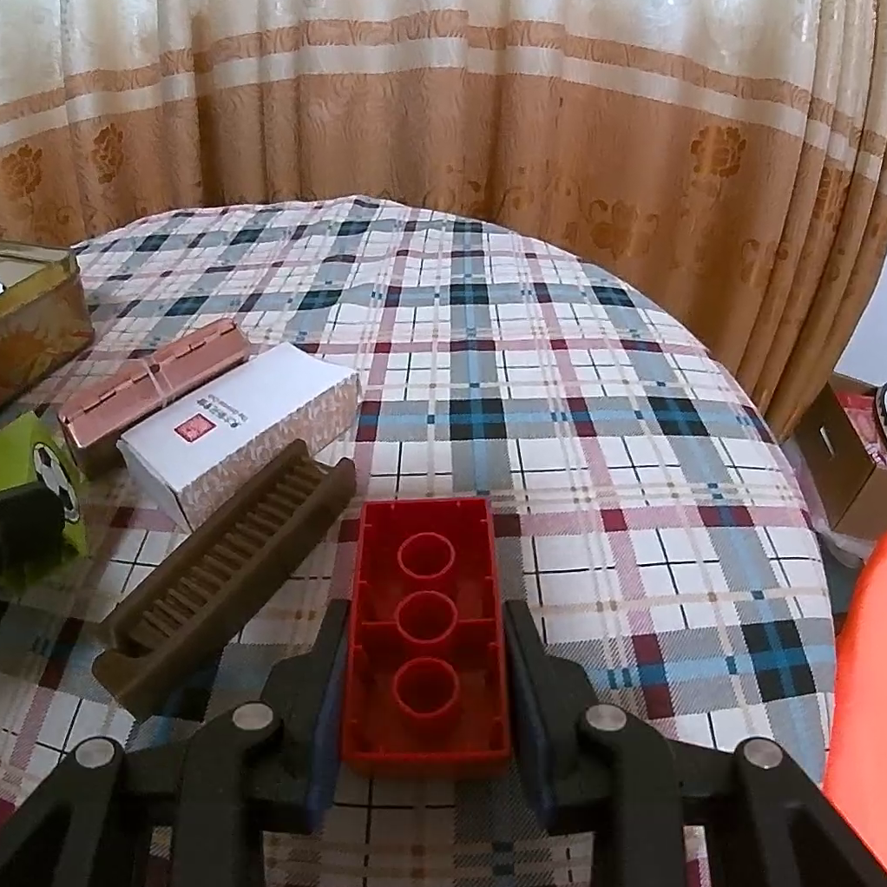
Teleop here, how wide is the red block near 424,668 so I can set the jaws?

0.031 meters

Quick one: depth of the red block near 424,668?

0.098 meters

